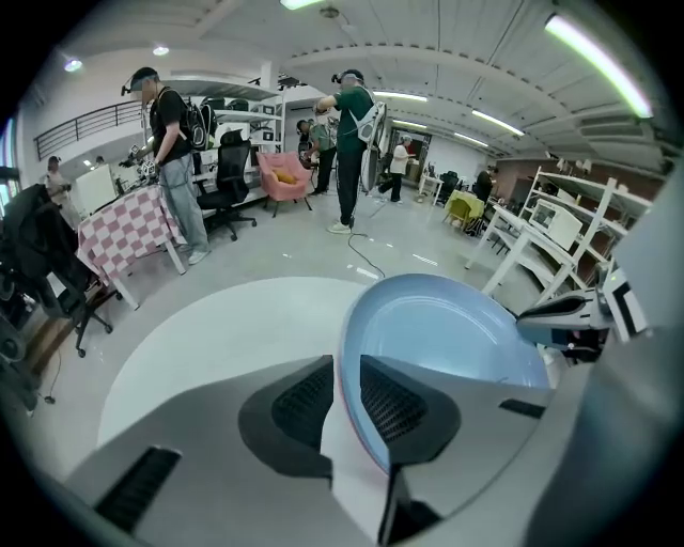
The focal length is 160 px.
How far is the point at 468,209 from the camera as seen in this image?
7.495 feet

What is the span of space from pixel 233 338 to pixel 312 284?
0.128m

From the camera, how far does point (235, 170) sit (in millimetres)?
1370

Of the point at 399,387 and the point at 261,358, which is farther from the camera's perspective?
the point at 261,358

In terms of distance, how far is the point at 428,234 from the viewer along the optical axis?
7.341ft

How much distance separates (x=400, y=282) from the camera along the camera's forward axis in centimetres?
16.5

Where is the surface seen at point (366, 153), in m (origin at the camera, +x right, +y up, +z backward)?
(0.199, 1.167, -1.298)

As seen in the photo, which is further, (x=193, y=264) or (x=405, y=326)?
(x=193, y=264)

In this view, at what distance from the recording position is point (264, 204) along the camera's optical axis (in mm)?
2354

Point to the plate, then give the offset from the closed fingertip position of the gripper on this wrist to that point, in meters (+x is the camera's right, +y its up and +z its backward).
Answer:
(450, 331), offset (0.115, -0.011, -0.054)

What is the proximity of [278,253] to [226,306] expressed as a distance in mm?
1330

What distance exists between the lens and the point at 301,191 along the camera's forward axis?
2.060 meters

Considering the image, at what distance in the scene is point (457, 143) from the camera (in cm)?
358.6

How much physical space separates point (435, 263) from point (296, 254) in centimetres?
144.7

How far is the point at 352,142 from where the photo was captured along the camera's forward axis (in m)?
1.277

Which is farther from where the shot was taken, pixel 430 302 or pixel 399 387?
pixel 430 302

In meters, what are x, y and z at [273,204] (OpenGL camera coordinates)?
(-1.165, 1.177, -2.369)

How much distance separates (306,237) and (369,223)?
973 mm
